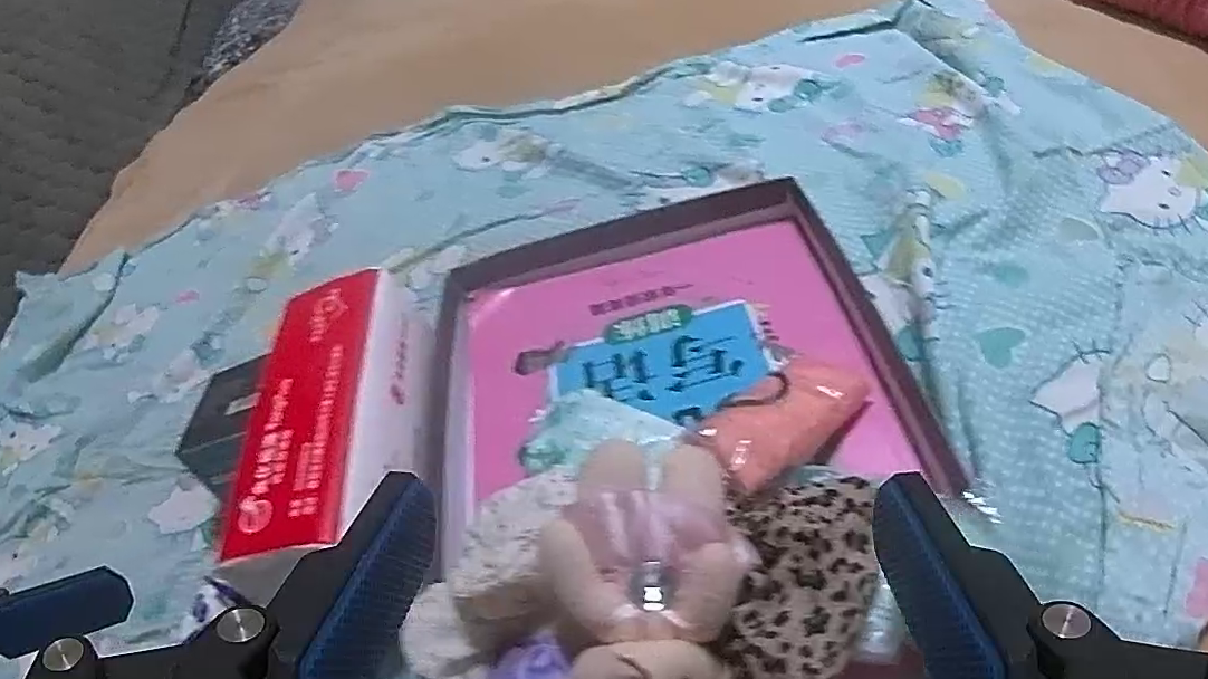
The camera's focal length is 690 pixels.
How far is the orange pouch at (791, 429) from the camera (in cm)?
30.8
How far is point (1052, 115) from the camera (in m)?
0.439
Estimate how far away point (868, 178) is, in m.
0.444
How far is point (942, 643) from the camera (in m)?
0.081
